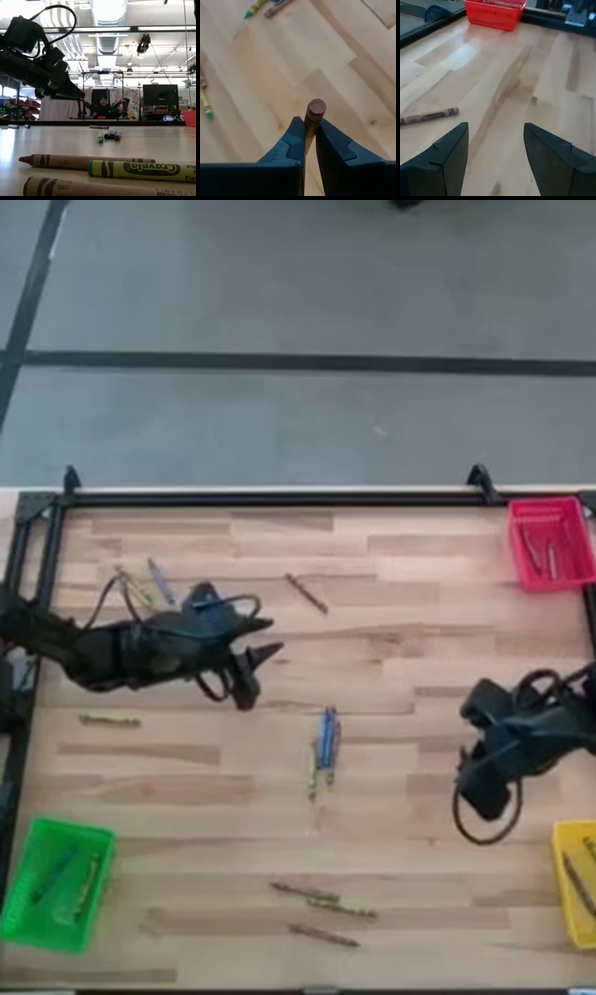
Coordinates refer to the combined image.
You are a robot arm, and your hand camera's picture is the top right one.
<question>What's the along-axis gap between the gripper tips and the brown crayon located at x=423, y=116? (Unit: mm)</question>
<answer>About 103 millimetres</answer>
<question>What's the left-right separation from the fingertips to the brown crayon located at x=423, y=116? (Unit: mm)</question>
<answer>83 millimetres left</answer>
